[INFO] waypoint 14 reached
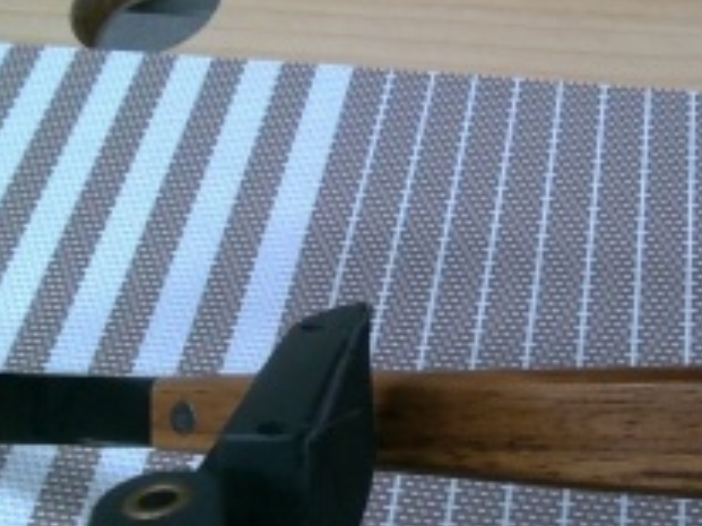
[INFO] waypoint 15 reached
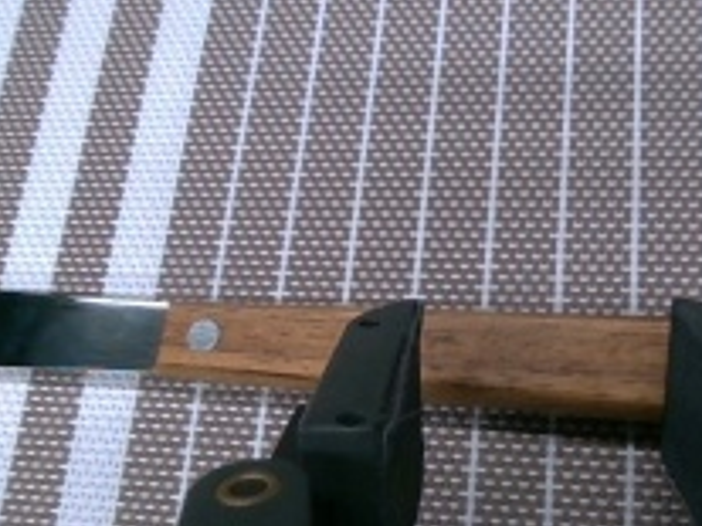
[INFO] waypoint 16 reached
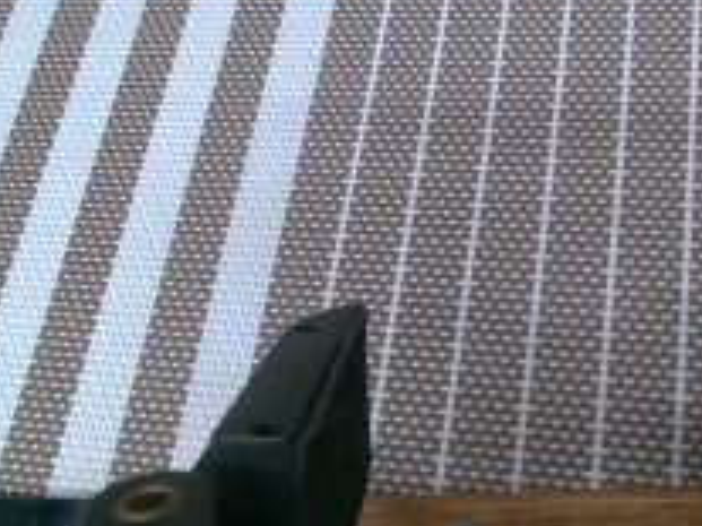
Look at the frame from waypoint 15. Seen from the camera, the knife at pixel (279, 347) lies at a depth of 0.109 m.
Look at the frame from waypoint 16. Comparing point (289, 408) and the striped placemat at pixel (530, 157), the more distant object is the striped placemat at pixel (530, 157).
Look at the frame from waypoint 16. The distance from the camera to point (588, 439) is 0.116 m.
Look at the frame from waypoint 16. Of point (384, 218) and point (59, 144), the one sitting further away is point (59, 144).
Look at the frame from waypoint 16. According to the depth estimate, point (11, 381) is 0.153 m from the camera.
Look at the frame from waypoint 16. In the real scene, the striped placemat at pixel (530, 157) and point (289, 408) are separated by 0.083 m, point to point.
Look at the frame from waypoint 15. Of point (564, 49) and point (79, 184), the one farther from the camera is point (79, 184).
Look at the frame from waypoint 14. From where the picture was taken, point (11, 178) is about 0.235 m away.
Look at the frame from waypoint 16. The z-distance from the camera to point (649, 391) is 0.115 m.
